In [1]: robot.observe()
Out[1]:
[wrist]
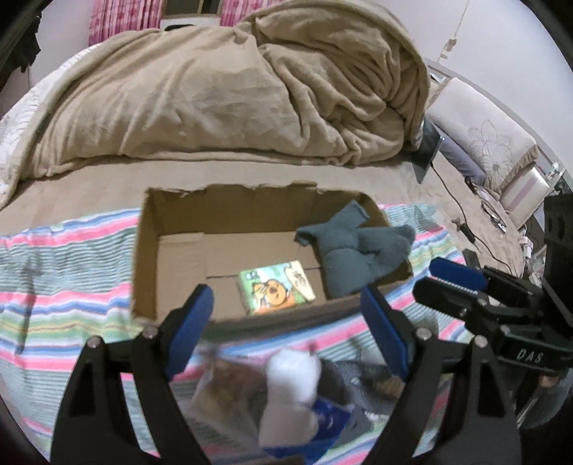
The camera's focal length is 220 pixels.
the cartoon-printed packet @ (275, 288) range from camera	19.4 cm.
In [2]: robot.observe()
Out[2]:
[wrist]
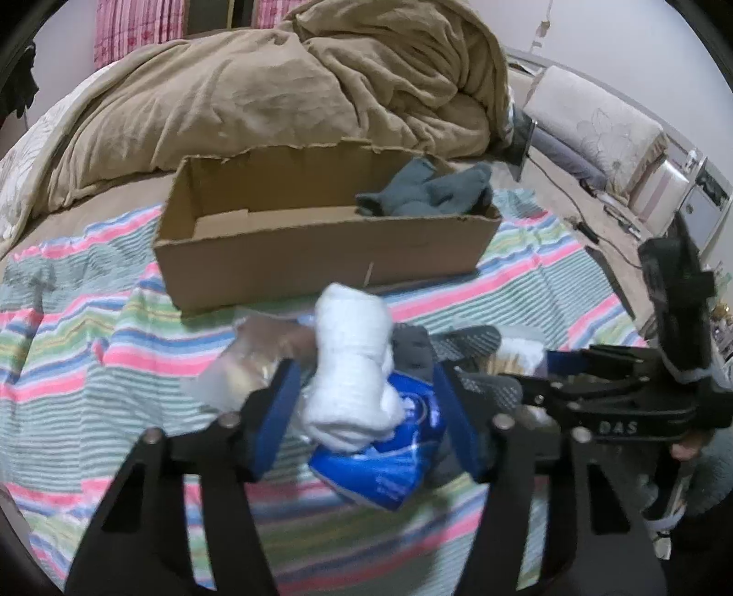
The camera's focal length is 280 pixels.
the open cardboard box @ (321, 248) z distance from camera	16.6 cm.
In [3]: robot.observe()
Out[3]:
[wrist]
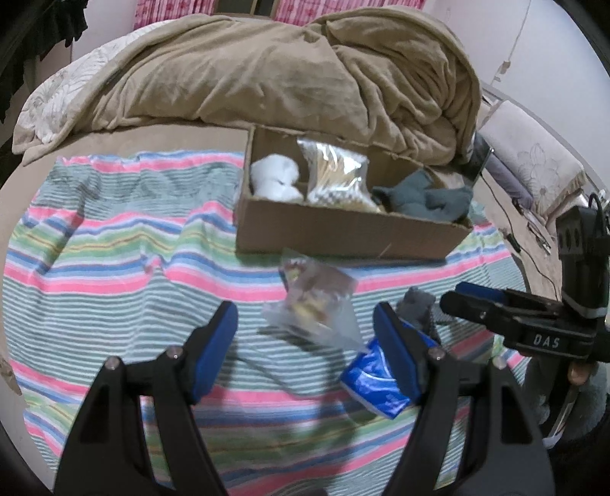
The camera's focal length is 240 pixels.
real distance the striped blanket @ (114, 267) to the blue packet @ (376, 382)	24.0 cm.
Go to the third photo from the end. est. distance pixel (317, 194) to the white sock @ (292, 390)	19.4 cm.
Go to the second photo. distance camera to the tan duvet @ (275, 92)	32.0 cm.
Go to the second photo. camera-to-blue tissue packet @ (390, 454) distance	12.5 cm.
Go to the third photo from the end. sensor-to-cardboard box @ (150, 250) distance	18.0 cm.
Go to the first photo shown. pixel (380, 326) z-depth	8.5 cm.
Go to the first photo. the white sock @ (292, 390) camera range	12.7 cm.
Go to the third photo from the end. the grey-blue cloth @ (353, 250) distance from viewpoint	22.5 cm.
